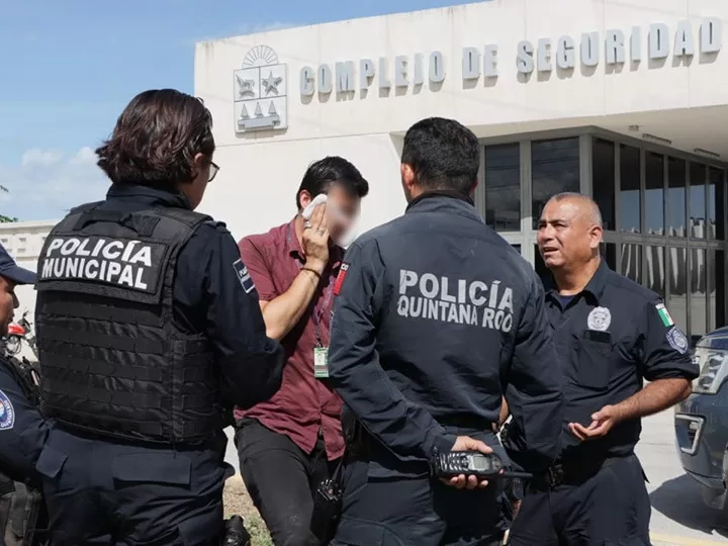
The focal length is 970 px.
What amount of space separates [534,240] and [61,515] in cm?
1390

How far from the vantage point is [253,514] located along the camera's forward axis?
6.55 metres

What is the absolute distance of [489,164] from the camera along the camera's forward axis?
16974 mm

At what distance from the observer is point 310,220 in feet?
11.0

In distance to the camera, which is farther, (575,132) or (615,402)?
(575,132)

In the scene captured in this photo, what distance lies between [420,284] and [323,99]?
14.2m

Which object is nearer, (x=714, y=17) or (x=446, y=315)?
(x=446, y=315)

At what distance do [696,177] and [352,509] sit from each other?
1871 cm

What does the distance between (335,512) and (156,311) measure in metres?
0.91

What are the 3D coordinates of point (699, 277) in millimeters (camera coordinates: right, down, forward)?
(6782, 92, 20037)

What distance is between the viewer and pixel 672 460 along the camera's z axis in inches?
358

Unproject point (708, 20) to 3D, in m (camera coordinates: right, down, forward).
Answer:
(4.88, -3.58, 14.05)

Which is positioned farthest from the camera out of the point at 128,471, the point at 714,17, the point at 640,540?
the point at 714,17

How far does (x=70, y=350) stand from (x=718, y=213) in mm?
20222

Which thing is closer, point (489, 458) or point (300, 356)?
point (489, 458)

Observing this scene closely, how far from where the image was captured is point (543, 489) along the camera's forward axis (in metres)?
3.94

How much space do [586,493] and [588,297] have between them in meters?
0.82

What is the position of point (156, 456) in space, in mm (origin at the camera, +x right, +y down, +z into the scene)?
(-559, 494, 2587)

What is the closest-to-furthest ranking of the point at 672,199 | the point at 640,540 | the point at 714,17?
the point at 640,540, the point at 714,17, the point at 672,199

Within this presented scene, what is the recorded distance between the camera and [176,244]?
8.46 feet

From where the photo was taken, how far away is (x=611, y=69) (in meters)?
14.6

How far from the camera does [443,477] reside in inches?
111

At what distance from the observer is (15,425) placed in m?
3.08
